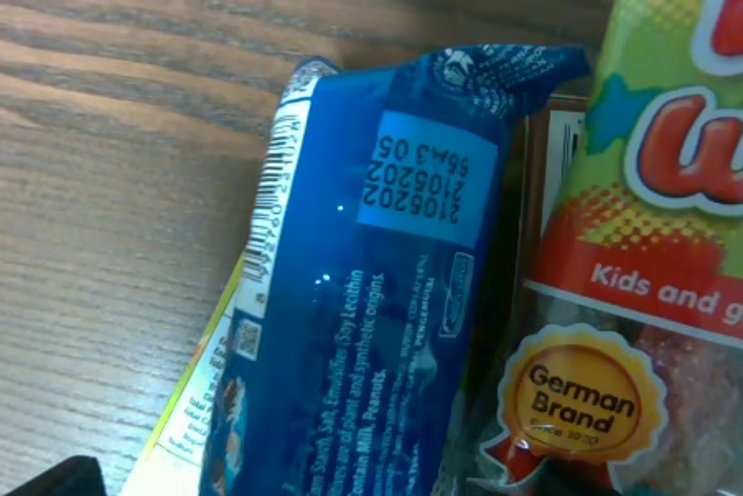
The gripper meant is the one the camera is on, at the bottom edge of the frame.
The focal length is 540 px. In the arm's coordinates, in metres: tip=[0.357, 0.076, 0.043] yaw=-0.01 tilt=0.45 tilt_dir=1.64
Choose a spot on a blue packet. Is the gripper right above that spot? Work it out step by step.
Blue packet: pixel (373, 216)
Spot straight below the gripper: (309, 486)
Error right in the image: about 0.010 m
Error up in the image: about 0.046 m
Image right, in the arm's axes = (cos(yaw), sin(yaw)) = (cos(-0.01), sin(-0.01)) = (1.000, -0.010)
Image up, in the arm's axes = (-sin(yaw), cos(yaw)) = (0.010, 1.000)
Move = error right * image right + error up * image up = 0.010 * (1.000, -0.010) + 0.046 * (0.010, 1.000) = (0.010, 0.046) m
New position = tip + move = (0.357, 0.076) + (0.010, 0.046) = (0.367, 0.122) m
Distance to move = sqrt(0.010^2 + 0.046^2) = 0.047 m
Lined up (within 0.02 m)? 0.047 >= 0.02, so no
